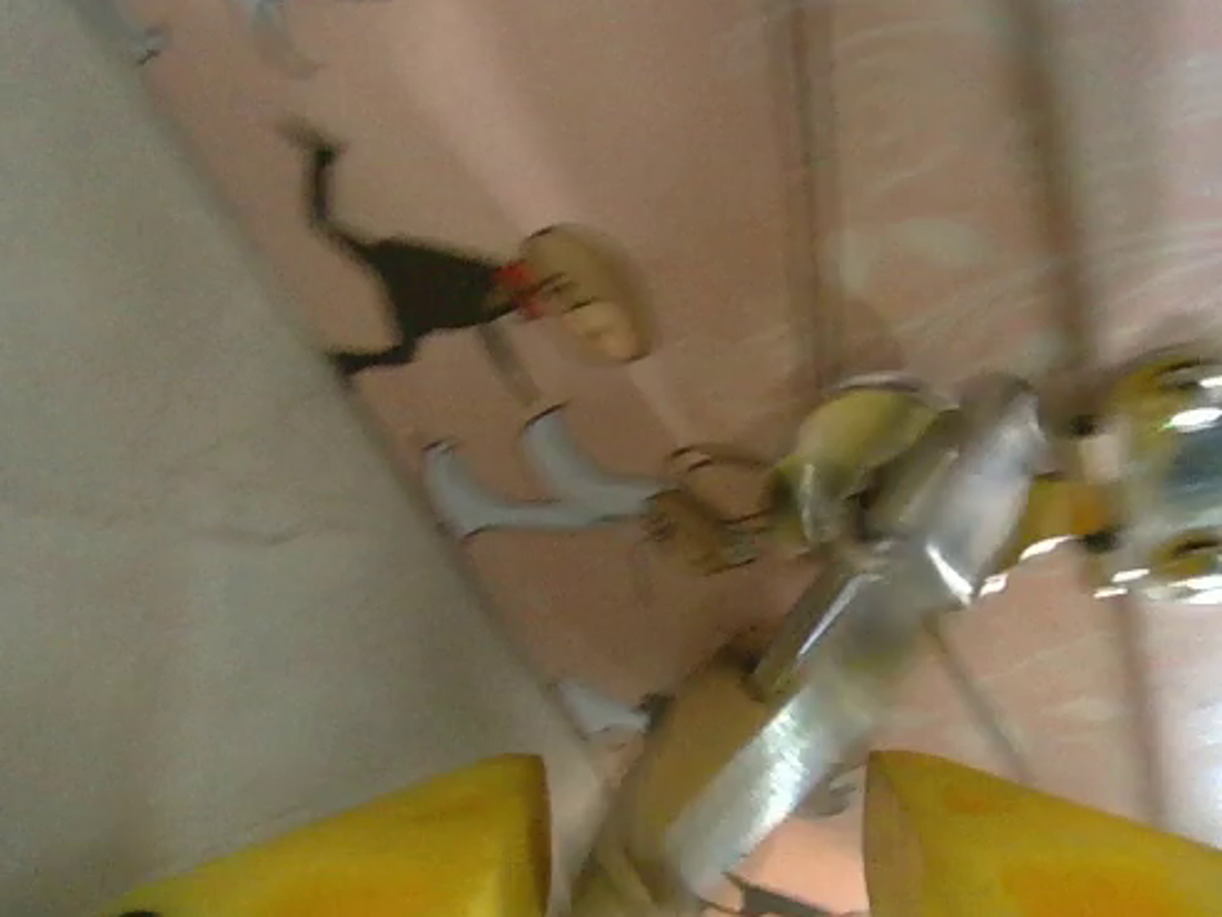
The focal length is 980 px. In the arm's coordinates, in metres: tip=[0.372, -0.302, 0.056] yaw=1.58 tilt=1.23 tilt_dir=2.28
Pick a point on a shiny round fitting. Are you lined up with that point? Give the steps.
Shiny round fitting: pixel (1195, 473)
Spot straight below the gripper: (704, 807)
Offset right in the image ≈ 0.003 m
Offset up in the image ≈ 0.029 m
Image right, in the arm's axes = (cos(yaw), sin(yaw)) = (cos(1.58), sin(1.58)) = (-0.009, 1.000)
Image up, in the arm's axes = (-sin(yaw), cos(yaw)) = (-1.000, -0.009)
Move = offset right · image right + offset up · image up = 0.003 · (-0.009, 1.000) + 0.029 · (-1.000, -0.009) = (-0.029, 0.003) m
Target = tip + move = (0.372, -0.302) + (-0.029, 0.003) = (0.343, -0.299) m
Distance to move = √((-0.029)² + 0.003²) = 0.029 m
Lined up (within 0.02 m)? 0.029 ≥ 0.02, so no
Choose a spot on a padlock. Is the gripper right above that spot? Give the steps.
Padlock: pixel (748, 746)
Spot straight below the gripper: (704, 807)
Offset right in the image ≈ 0.003 m
Offset up in the image ≈ 0.005 m
Image right, in the arm's axes = (cos(yaw), sin(yaw)) = (cos(1.58), sin(1.58)) = (-0.009, 1.000)
Image up, in the arm's axes = (-sin(yaw), cos(yaw)) = (-1.000, -0.009)
Move = offset right · image right + offset up · image up = 0.003 · (-0.009, 1.000) + 0.005 · (-1.000, -0.009) = (-0.005, 0.003) m
Target = tip + move = (0.372, -0.302) + (-0.005, 0.003) = (0.367, -0.299) m
Distance to move = √((-0.005)² + 0.003²) = 0.006 m
Lined up (within 0.02 m)? 0.006 < 0.02, so yes
